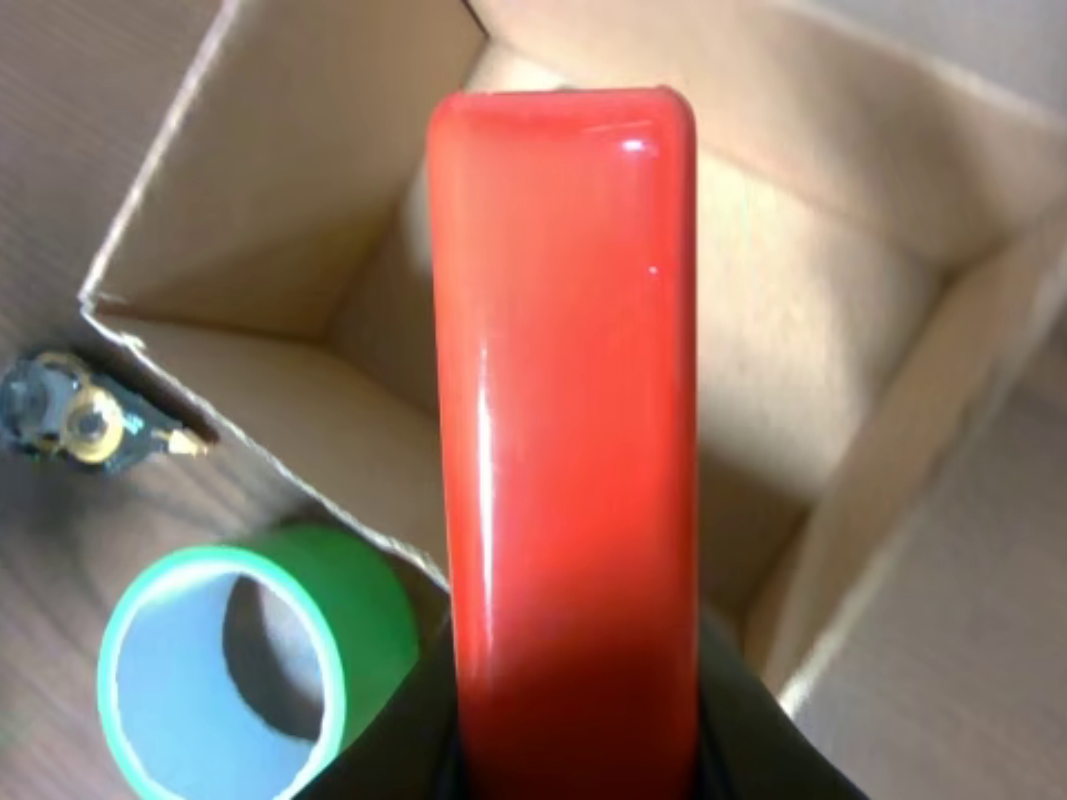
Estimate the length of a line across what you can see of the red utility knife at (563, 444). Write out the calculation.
True size ≈ 2.2 cm
Opposite edges: (442, 445), (693, 444)
Apparent size = √((693 − 442)² + (445 − 444)²) = 251 px
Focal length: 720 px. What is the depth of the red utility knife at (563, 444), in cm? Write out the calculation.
Depth = focal length × true size ÷ apparent size = 720 × 2.2 ÷ 251 = 6.3 cm
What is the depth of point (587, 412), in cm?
6.1
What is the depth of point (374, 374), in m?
0.265
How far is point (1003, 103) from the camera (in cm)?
13.8
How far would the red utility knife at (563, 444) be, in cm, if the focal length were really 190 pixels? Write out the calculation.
Depth = focal length × true size ÷ apparent size = 190 × 2.2 ÷ 251 = 1.7 cm
